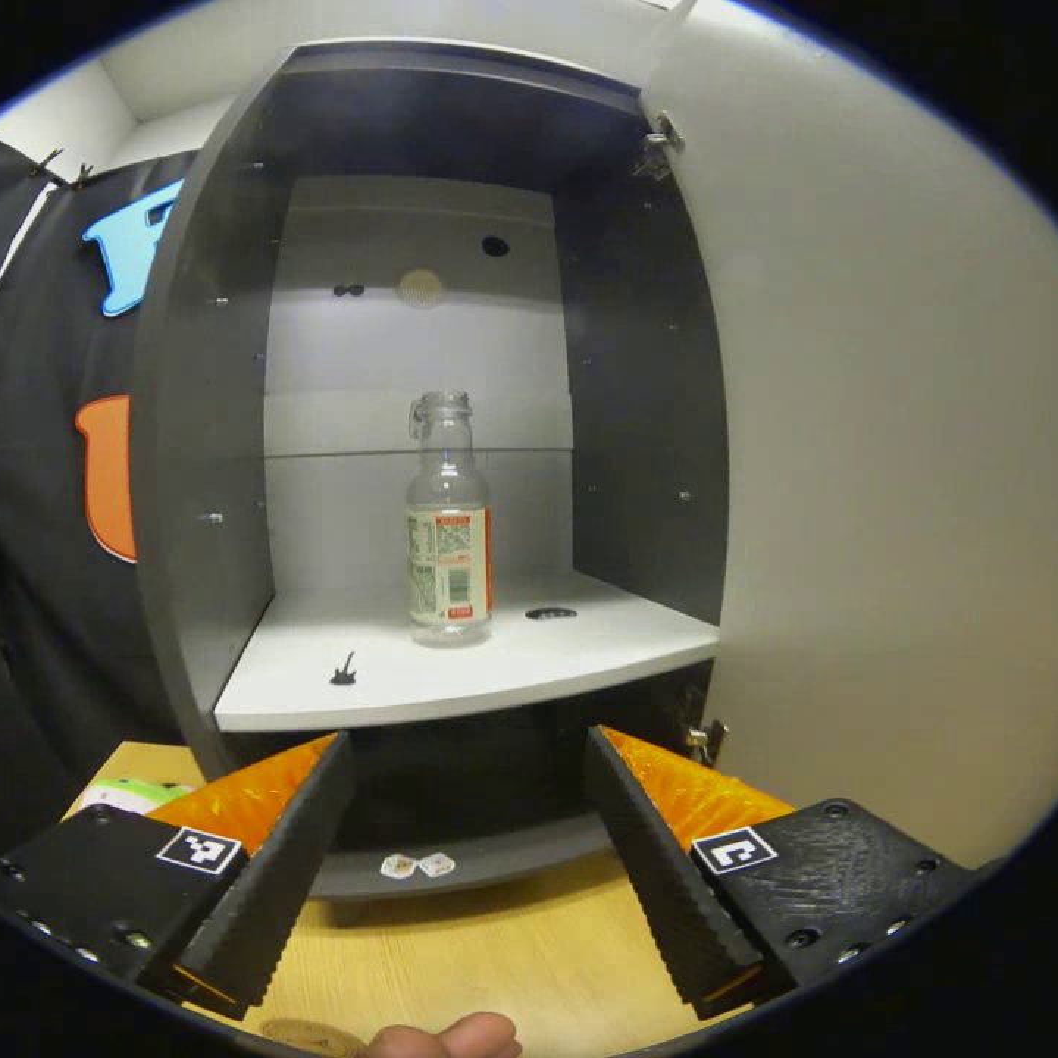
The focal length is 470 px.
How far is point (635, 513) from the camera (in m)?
0.416
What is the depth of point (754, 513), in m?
0.268
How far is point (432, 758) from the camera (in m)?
0.428
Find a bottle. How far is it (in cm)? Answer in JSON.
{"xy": [450, 516], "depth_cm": 30.0}
